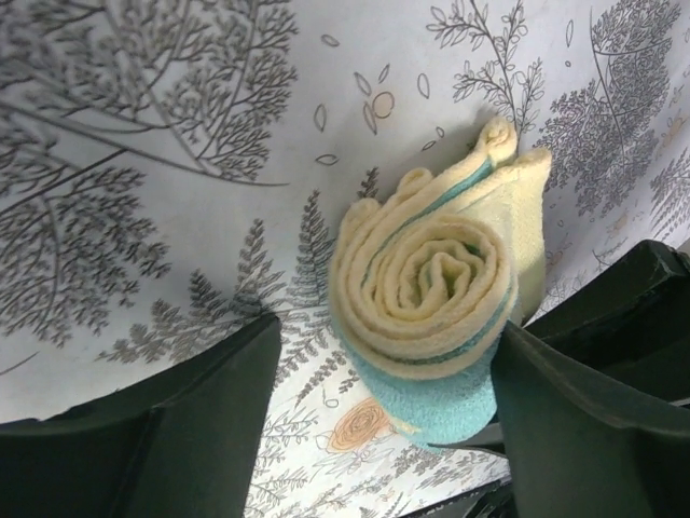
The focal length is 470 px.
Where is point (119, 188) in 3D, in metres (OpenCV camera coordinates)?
(-0.048, -0.015, 0.104)

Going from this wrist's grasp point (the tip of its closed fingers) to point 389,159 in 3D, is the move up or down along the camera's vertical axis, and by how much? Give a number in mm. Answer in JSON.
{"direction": "up", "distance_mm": 51}

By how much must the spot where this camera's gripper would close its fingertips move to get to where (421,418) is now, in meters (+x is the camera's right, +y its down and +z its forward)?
(0.013, 0.031, 0.001)

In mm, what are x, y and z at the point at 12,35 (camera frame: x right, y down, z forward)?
(-54, -36, 81)

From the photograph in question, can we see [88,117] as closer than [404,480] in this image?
Yes

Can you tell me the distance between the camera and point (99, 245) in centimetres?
10.9

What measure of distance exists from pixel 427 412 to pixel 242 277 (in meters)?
0.072

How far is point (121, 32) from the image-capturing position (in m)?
0.088

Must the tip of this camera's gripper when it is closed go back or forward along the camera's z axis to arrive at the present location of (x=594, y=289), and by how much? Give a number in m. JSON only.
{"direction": "forward", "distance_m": 0.043}

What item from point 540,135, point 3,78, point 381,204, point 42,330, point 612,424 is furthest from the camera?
point 540,135

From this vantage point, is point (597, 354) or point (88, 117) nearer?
point (88, 117)

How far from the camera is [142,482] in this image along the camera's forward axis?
6.8 cm

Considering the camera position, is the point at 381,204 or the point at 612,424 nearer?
the point at 612,424

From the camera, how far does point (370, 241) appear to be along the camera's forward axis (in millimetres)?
137

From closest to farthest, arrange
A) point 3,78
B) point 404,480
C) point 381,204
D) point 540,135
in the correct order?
1. point 3,78
2. point 381,204
3. point 540,135
4. point 404,480

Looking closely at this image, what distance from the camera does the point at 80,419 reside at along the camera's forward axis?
0.236ft

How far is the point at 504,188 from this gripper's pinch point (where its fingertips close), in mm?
65

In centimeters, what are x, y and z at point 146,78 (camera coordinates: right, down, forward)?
(-3.8, -3.5, 9.4)

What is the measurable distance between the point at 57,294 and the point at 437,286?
9.3 centimetres

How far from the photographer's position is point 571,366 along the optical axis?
0.313 feet

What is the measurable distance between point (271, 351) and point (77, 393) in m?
0.051

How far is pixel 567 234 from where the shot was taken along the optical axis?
0.235 meters

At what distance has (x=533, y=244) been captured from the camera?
0.616 ft

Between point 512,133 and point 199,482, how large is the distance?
138 mm

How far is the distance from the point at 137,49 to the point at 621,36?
16.8 centimetres

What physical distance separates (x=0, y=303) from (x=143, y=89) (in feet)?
0.181

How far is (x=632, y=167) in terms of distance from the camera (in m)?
0.234
